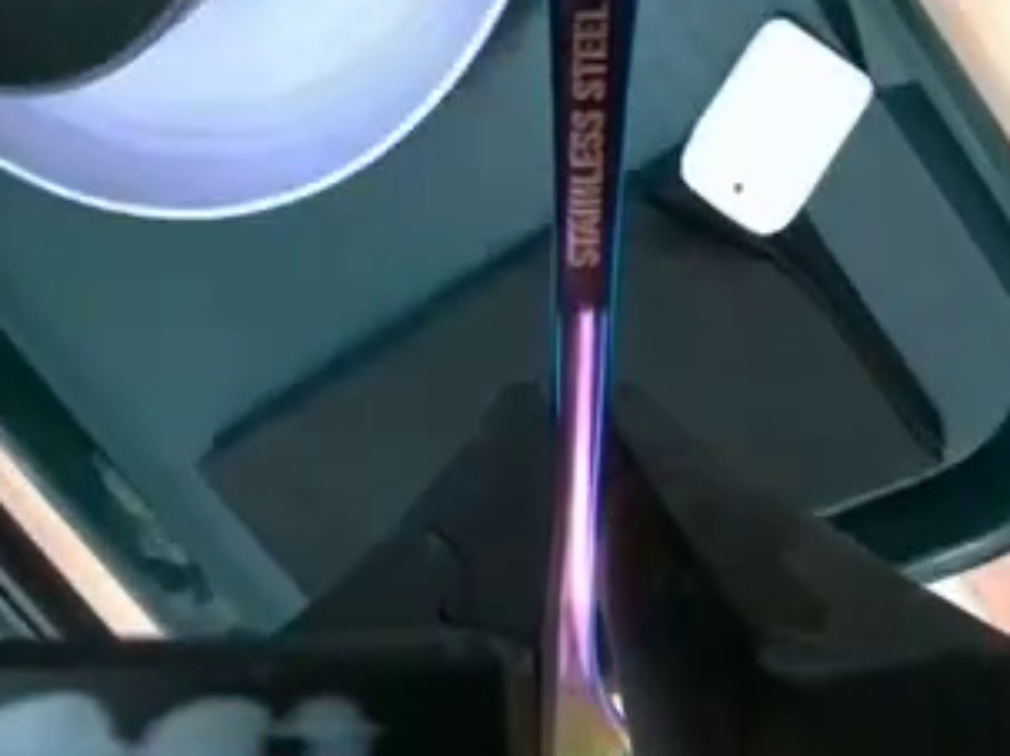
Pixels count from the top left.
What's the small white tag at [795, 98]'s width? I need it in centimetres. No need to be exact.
4 centimetres
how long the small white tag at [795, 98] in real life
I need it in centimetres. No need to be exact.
My estimate is 5 centimetres.
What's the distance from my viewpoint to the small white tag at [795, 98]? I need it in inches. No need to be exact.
Its depth is about 11 inches.
